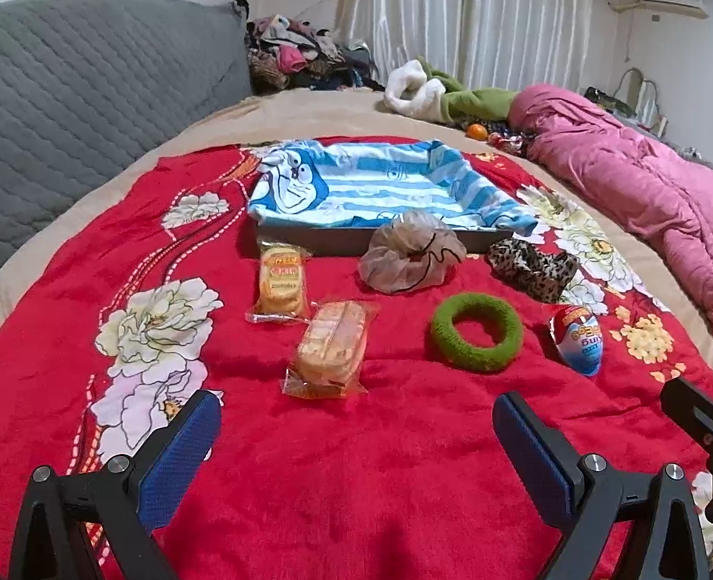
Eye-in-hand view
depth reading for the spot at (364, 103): 1218 mm
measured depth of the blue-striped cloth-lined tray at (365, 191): 478 mm
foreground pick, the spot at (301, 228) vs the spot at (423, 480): the spot at (423, 480)
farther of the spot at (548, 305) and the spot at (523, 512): the spot at (548, 305)
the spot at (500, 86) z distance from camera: 2230 mm
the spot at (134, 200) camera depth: 397 mm
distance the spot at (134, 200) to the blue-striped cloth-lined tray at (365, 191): 358 mm
